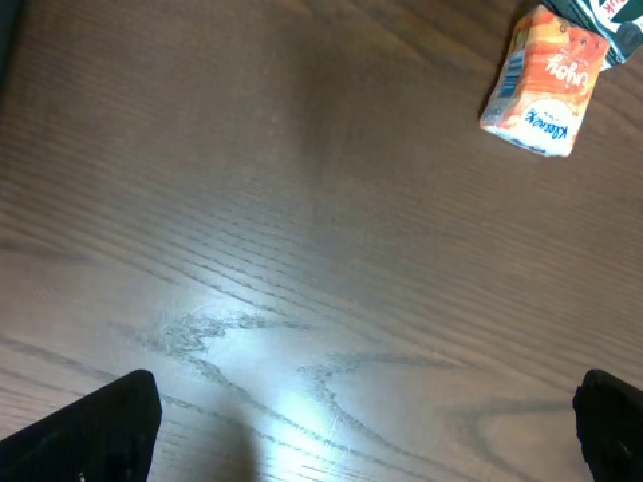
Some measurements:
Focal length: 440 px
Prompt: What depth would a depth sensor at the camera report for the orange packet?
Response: about 251 mm

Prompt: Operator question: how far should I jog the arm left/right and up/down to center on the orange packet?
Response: right by 100 mm, up by 29 mm

